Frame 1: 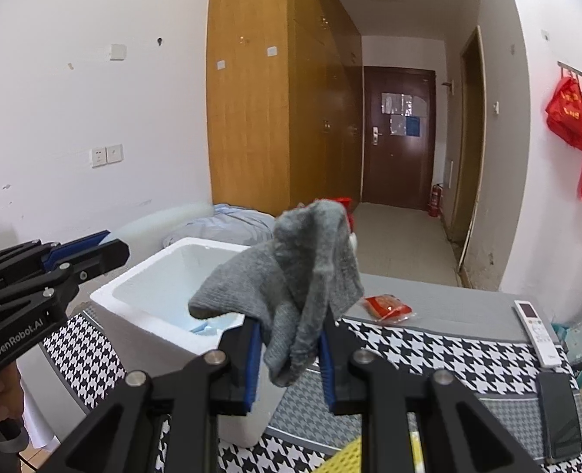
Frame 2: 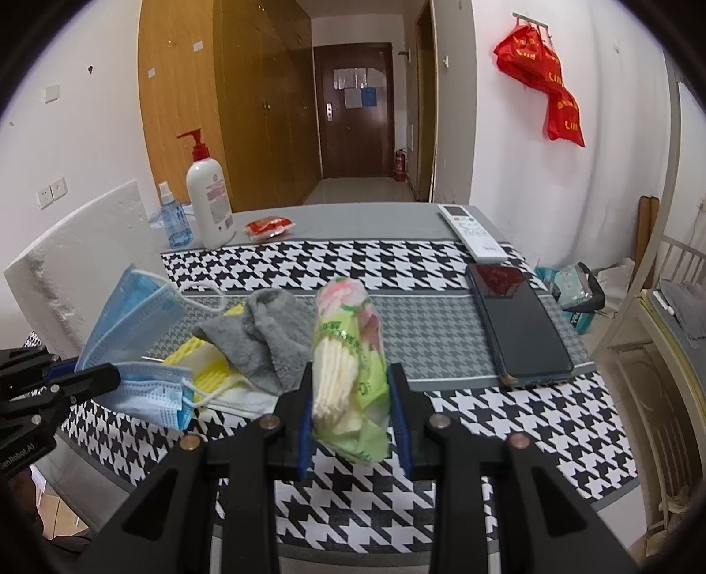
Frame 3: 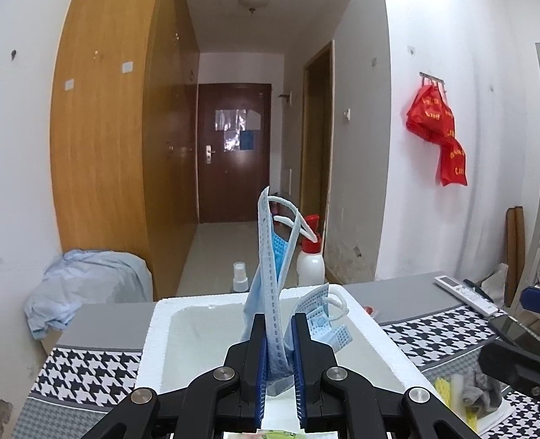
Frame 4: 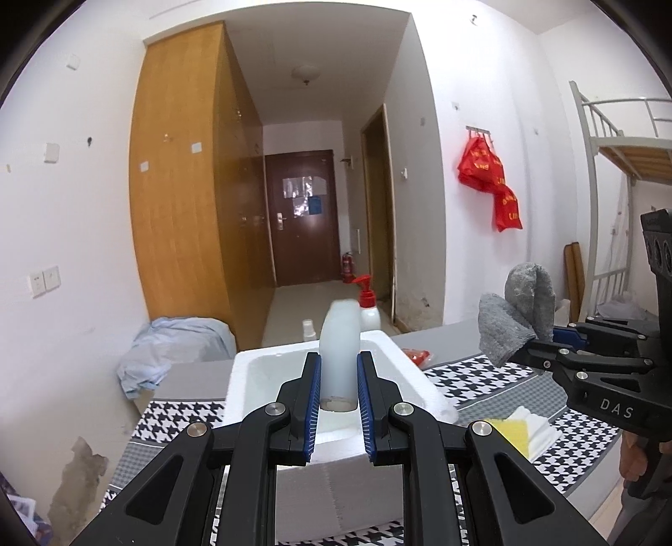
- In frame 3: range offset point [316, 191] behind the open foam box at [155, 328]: 264.2 centimetres
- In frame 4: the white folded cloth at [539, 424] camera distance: 26.2 centimetres
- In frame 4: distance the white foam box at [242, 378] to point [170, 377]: 40.8 centimetres
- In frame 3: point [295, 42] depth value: 287.2 centimetres
